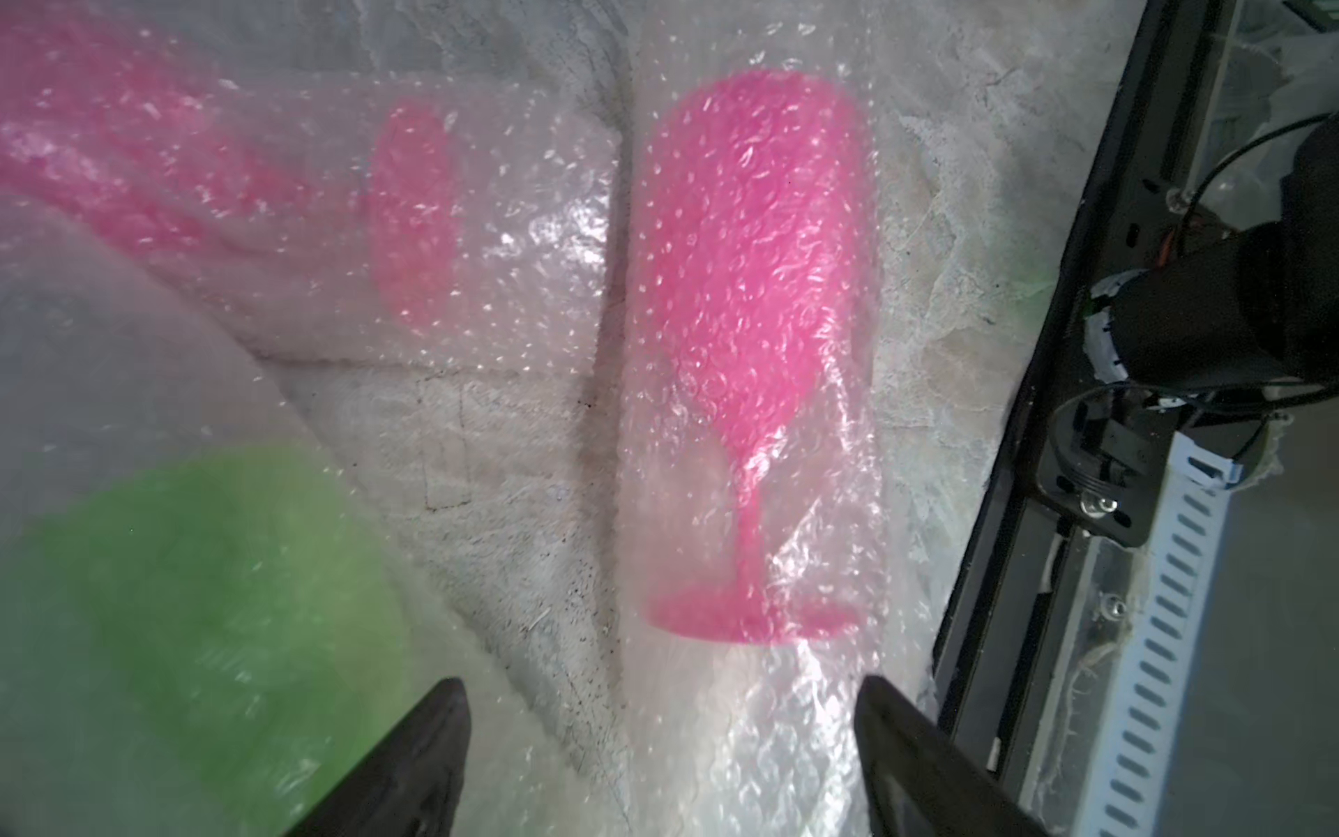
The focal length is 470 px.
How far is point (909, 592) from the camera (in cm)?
22.6
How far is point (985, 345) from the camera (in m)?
0.251
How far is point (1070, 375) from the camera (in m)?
0.240
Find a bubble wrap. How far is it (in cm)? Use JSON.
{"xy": [741, 207], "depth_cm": 15.6}
